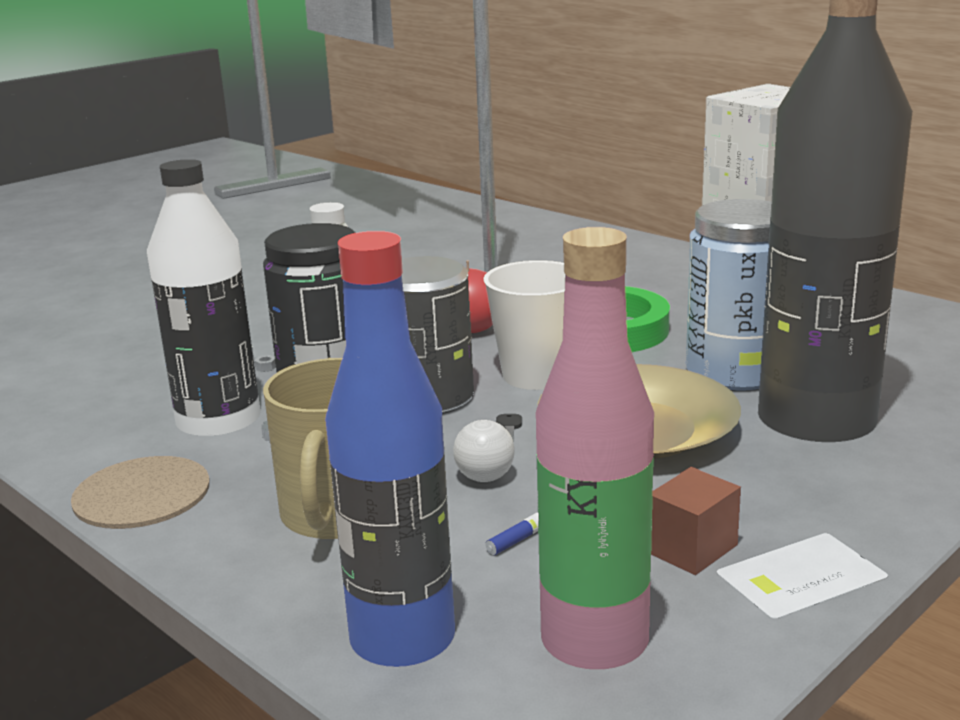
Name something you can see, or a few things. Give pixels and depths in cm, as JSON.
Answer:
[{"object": "coaster", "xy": [140, 492], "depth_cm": 78.5}, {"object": "jar", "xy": [305, 292], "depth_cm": 89.6}]

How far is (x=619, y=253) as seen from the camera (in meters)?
0.527

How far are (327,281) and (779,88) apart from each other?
42.1cm

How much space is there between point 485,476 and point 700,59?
132.91 inches

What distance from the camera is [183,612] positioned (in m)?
0.663

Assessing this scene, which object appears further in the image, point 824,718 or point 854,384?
point 824,718

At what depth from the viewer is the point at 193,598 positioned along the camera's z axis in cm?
67.4

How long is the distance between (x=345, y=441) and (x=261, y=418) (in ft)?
1.151

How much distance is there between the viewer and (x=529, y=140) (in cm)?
469.5

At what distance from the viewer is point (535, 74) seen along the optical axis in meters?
4.551

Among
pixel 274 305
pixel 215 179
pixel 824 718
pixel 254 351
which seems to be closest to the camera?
pixel 274 305

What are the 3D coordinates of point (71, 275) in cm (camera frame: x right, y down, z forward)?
(-45.0, -9.3, 124.0)

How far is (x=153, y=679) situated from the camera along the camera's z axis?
2.054 m

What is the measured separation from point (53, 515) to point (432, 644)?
0.315 meters

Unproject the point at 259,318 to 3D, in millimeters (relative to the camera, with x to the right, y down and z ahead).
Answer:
(-215, -40, 1096)

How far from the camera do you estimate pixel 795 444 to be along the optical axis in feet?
2.686

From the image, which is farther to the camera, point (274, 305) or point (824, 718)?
point (824, 718)

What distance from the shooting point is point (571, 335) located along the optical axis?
21.42 inches
